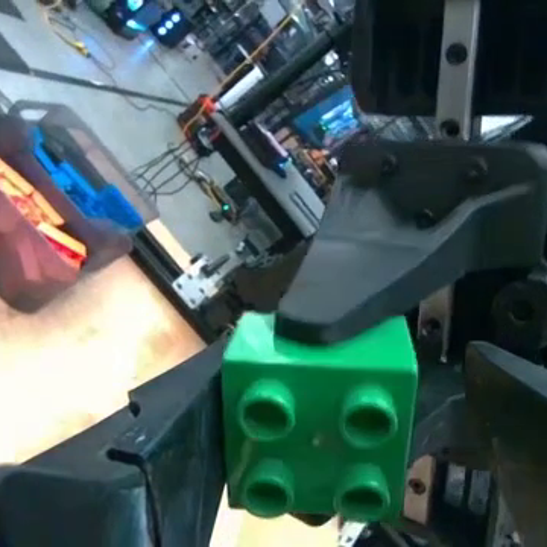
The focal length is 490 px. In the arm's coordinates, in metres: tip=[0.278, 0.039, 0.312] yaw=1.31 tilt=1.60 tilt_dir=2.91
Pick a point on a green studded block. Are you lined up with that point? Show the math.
Green studded block: pixel (318, 400)
Spot straight below the gripper: (356, 365)
Error right in the picture ≈ -0.011 m
Error up in the picture ≈ -0.025 m
Picture right, in the arm's axes = (cos(yaw), sin(yaw)) = (cos(1.31), sin(1.31)) = (0.258, 0.966)
Picture up, in the arm's axes = (-sin(yaw), cos(yaw)) = (-0.966, 0.258)
Move = error right × picture right + error up × picture up = -0.011 × (0.258, 0.966) + (-0.025) × (-0.966, 0.258) = (0.021, -0.017) m
Goal = tip + move = (0.278, 0.039) + (0.021, -0.017) = (0.299, 0.022) m
Distance to move = √(0.021² + (-0.017)²) = 0.027 m
Lined up (within 0.02 m)? 0.027 ≥ 0.02, so no
